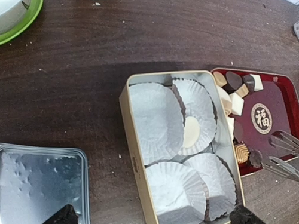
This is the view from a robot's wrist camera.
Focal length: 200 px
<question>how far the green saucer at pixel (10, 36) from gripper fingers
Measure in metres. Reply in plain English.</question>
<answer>Looks like 0.277 m.</answer>
